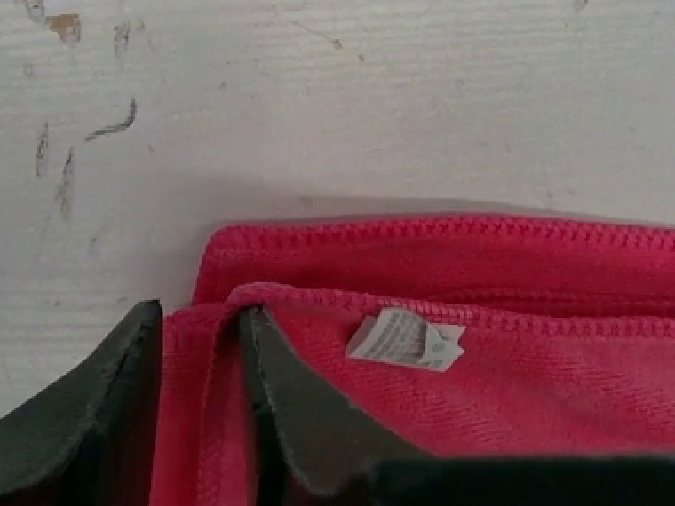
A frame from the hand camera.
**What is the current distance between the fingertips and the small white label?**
approximately 0.057 m

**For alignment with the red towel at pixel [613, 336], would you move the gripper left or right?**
right

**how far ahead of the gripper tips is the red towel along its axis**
approximately 0.013 m

